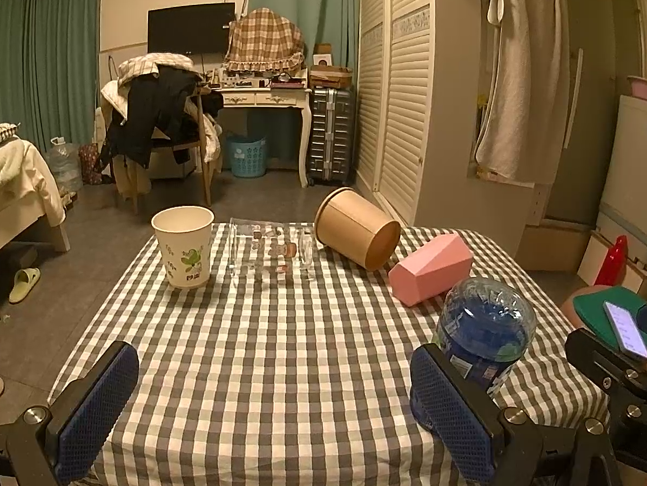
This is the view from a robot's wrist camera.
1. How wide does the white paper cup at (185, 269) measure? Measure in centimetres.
5.7 cm.
